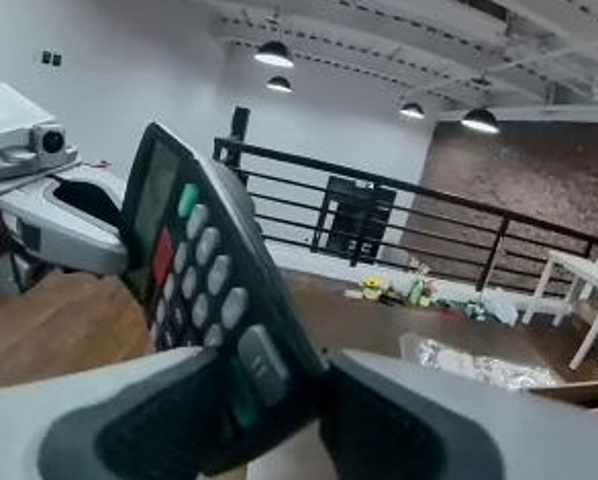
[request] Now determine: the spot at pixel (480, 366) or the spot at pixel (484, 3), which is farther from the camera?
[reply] The spot at pixel (484, 3).
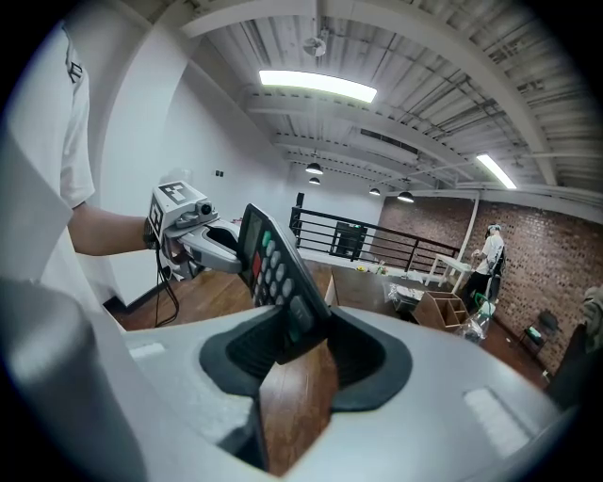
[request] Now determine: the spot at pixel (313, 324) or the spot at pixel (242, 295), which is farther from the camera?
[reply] The spot at pixel (242, 295).
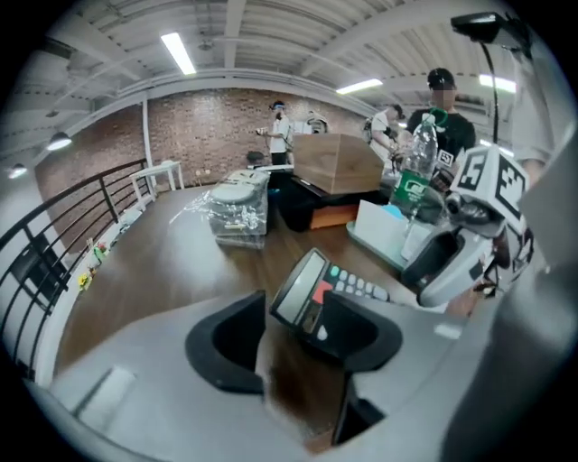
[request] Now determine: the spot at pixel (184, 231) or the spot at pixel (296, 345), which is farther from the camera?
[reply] The spot at pixel (184, 231).
